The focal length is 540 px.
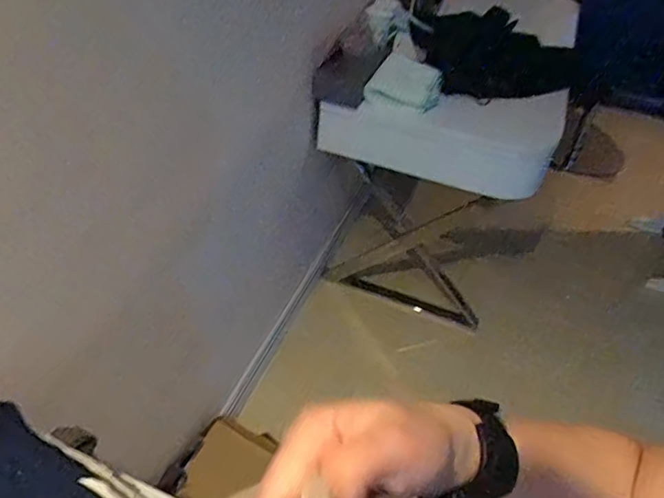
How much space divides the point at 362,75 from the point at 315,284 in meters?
0.841

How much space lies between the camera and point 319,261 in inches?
73.94

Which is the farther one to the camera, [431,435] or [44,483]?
[44,483]

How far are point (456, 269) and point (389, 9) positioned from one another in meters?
0.843

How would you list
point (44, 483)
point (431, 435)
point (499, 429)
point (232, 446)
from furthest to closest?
point (232, 446) → point (44, 483) → point (499, 429) → point (431, 435)

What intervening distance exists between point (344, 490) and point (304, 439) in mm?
30

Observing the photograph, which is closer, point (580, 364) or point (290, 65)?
point (290, 65)

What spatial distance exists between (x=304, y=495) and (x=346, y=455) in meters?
0.024

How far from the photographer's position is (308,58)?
129.0 cm

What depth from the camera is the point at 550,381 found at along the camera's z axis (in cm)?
183.3

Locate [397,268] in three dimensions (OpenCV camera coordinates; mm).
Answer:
(221, 66, 1839)

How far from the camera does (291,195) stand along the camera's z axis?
5.573 ft

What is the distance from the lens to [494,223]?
5.304 ft

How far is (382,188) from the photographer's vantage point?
1.564 metres

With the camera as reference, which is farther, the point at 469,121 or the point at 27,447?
the point at 469,121

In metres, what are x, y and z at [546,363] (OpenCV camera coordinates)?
(0.702, 0.374, 1.781)

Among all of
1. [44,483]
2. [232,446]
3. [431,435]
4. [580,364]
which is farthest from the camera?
[580,364]

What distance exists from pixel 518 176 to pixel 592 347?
636 mm

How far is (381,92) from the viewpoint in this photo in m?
1.317

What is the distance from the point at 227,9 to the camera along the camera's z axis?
1359 mm

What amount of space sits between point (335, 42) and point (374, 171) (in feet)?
1.180

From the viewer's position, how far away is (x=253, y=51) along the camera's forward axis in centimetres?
133.8

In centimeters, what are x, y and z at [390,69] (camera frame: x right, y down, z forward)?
(14.0, -43.2, 131.5)
